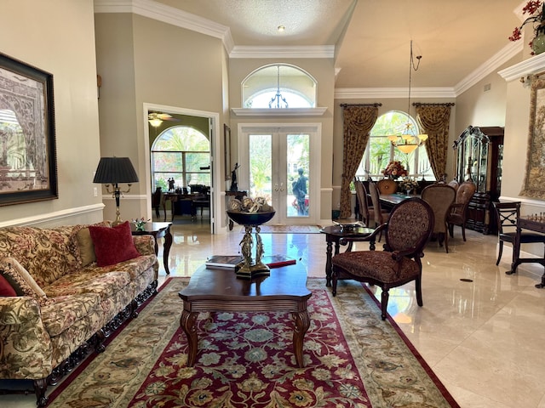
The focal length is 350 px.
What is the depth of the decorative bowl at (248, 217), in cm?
265.4
